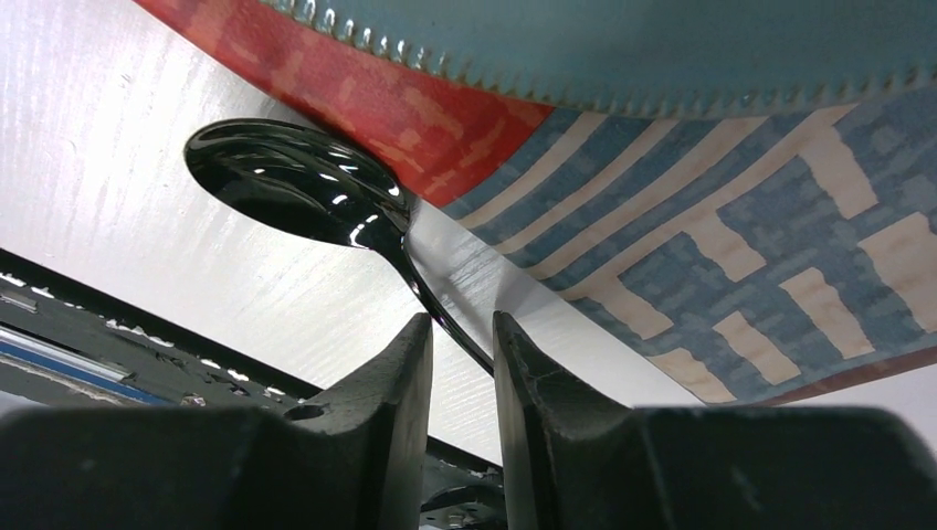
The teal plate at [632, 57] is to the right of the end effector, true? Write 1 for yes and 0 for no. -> 1
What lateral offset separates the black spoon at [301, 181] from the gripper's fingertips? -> 0.033 m to the left to line up with the black spoon at [301, 181].
